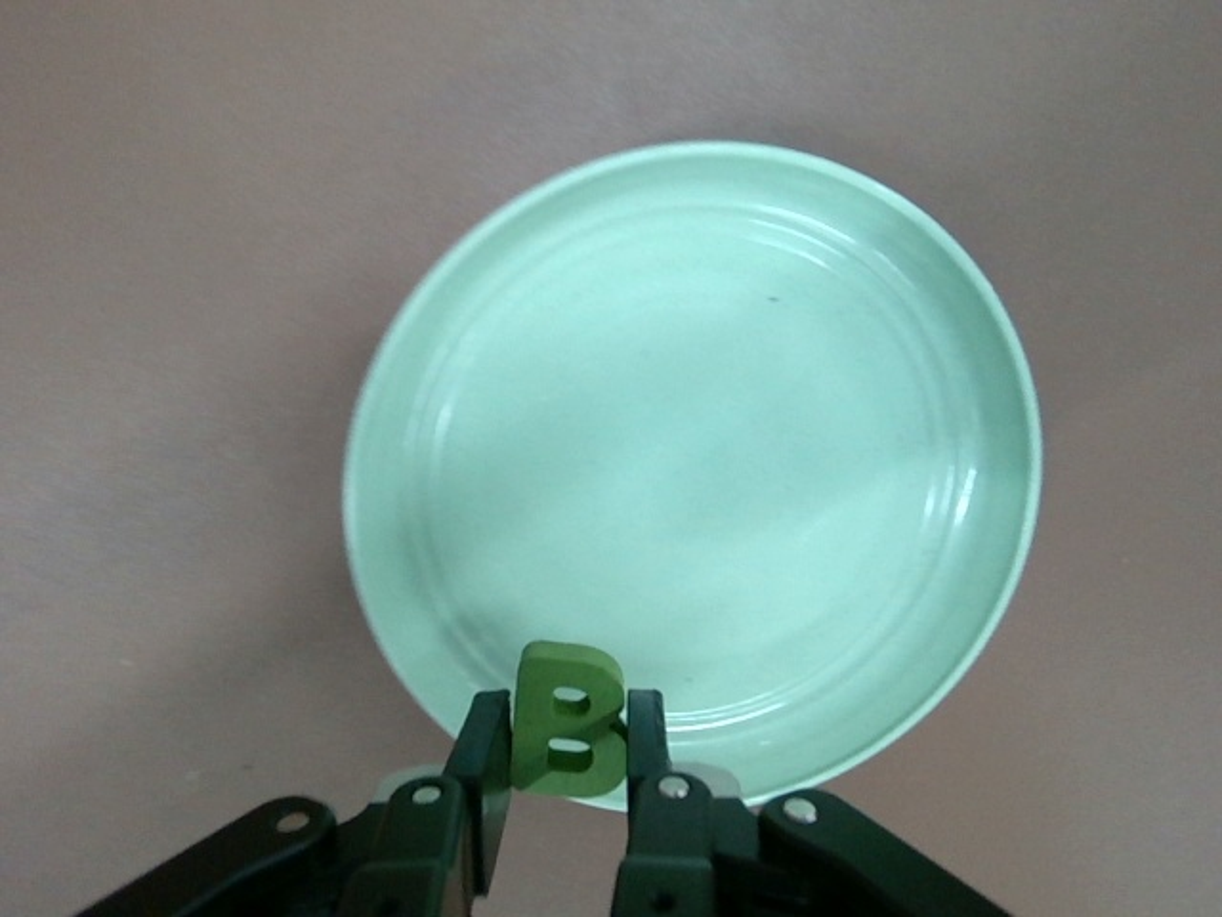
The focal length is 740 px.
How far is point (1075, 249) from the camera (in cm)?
22.1
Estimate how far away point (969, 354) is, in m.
0.211
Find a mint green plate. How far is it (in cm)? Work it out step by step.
Location: (697, 421)
Endpoints: (366, 384), (1031, 533)
Span in pixels = sqrt((1031 - 366)^2 + (533 - 384)^2) = 681 px
Actual span: about 19.3 cm
Distance = focal length * actual span / span in pixels = 740 * 19.3 / 681 = 21.0 cm
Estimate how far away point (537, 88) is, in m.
0.197
